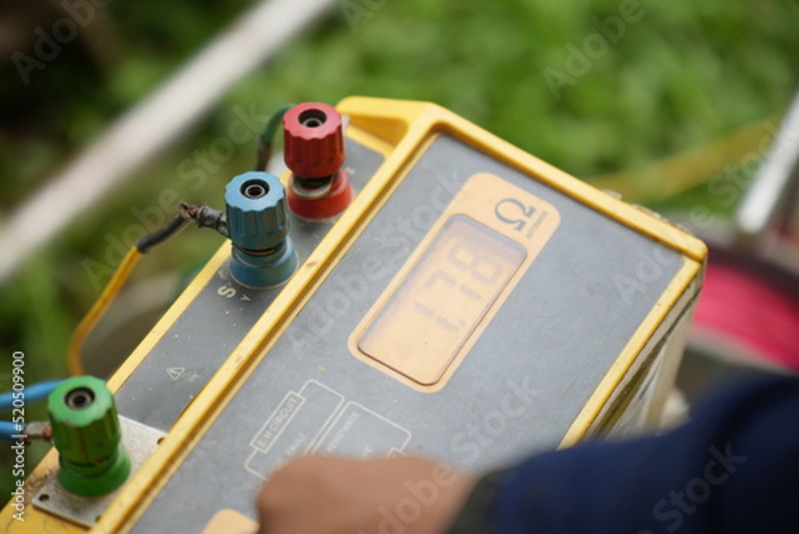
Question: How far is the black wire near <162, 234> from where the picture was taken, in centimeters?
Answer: 68 centimeters

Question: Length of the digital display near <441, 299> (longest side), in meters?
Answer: 0.06 meters

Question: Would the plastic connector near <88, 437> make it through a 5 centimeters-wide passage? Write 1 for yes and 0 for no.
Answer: 1

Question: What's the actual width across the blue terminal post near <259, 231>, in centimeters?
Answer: 2 centimeters

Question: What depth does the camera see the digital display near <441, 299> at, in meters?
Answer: 0.65 meters

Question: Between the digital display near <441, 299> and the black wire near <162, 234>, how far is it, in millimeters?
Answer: 117 millimeters

